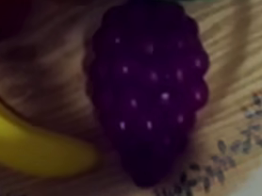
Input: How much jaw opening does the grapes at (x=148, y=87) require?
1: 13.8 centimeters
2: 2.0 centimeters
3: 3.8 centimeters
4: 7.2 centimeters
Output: 4
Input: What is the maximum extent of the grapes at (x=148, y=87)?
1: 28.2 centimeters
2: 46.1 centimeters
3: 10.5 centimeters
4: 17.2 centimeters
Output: 3
